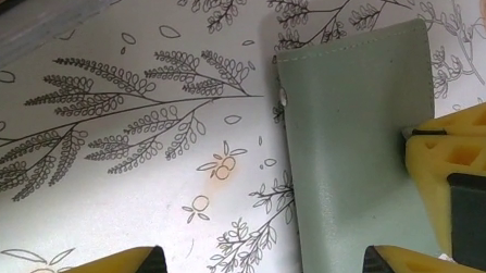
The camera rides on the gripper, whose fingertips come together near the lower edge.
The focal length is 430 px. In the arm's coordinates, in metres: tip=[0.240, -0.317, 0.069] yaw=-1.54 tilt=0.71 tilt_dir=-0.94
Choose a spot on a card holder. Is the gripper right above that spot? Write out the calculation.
Card holder: pixel (353, 90)
Spot straight below the gripper: (168, 207)
Gap right in the image ≈ 0.061 m
Gap up in the image ≈ 0.036 m
Image right, in the arm's axes = (cos(yaw), sin(yaw)) = (cos(-1.54), sin(-1.54)) = (0.031, -1.000)
Image up, in the arm's axes = (-sin(yaw), cos(yaw)) = (1.000, 0.031)
Move = gap right × image right + gap up × image up = 0.061 × (0.031, -1.000) + 0.036 × (1.000, 0.031) = (0.038, -0.060) m
Goal = tip + move = (0.240, -0.317) + (0.038, -0.060) = (0.278, -0.377) m
Length of the move = √(0.038² + (-0.060)²) = 0.071 m
Lined up (within 0.02 m)? 0.071 ≥ 0.02, so no
